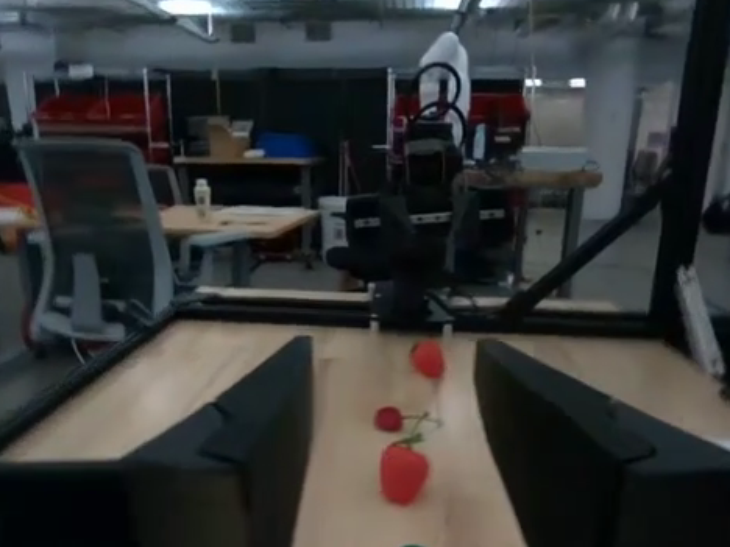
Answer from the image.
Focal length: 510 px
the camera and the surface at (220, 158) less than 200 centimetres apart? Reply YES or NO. NO.
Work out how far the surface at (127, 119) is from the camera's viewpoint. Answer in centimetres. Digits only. 435.2
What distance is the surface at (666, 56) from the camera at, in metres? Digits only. 4.492
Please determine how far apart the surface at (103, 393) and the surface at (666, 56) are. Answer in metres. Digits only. 5.327
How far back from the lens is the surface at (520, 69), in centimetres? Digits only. 460.6
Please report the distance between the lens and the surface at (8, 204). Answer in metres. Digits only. 2.585
